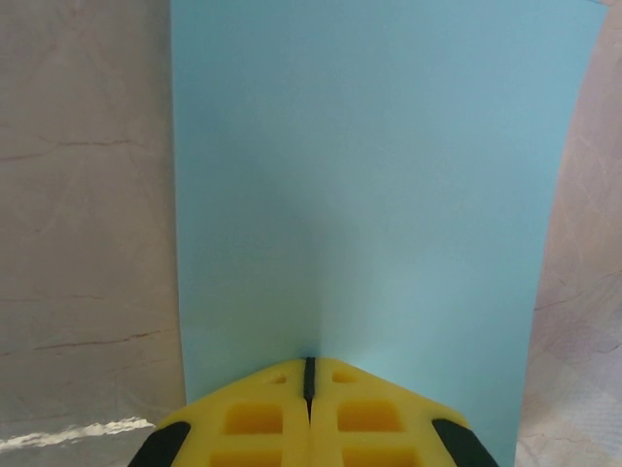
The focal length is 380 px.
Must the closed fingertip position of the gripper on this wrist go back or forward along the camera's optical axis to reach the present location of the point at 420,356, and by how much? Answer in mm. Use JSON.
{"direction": "forward", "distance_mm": 19}

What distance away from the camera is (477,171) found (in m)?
0.093

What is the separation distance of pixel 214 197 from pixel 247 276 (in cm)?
1.8

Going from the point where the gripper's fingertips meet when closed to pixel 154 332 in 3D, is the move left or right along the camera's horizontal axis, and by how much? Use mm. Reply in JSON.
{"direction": "left", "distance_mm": 29}

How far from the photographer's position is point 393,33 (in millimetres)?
67

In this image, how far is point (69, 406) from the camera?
0.068 meters

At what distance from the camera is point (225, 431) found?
0.065 metres

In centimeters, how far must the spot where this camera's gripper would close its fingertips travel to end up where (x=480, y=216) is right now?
6.1

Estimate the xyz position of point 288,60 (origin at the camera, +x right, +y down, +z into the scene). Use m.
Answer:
(-0.003, -0.028, 0.061)

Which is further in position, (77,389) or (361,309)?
(361,309)

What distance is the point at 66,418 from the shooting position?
0.225 feet

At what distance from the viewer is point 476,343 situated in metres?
0.124

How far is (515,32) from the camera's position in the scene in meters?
0.080

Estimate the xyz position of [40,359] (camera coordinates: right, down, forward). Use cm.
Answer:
(-4.4, 2.1, 6.2)

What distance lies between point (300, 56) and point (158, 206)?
0.110 feet

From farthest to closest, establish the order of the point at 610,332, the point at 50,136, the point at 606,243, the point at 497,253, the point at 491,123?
the point at 610,332, the point at 606,243, the point at 497,253, the point at 491,123, the point at 50,136

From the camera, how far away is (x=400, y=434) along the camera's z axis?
0.059 m

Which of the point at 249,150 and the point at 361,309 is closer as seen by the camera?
the point at 249,150

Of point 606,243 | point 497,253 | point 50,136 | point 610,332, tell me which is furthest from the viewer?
point 610,332

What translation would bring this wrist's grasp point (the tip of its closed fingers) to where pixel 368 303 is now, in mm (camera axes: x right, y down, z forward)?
(15, -18, 1)

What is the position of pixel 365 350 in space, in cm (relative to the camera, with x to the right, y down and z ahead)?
(1.6, 3.0, 10.0)

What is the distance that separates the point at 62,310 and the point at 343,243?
53mm

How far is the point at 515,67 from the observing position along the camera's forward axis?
8.4cm

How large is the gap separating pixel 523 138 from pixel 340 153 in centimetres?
5.4
